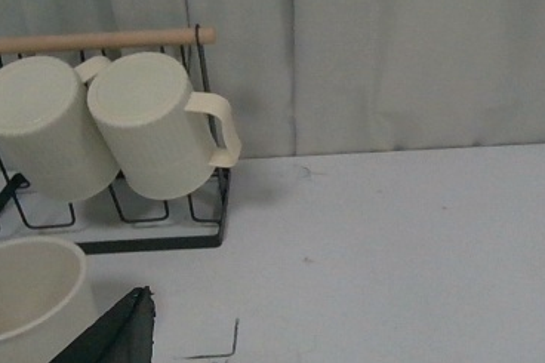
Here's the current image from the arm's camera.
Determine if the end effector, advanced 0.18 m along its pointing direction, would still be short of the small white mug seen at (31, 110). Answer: yep
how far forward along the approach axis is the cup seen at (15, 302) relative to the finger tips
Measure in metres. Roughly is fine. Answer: 0.21
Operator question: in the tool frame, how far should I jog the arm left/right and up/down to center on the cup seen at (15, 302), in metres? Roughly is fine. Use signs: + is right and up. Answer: (-0.21, -0.21)
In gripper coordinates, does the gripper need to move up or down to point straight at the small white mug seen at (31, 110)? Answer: down
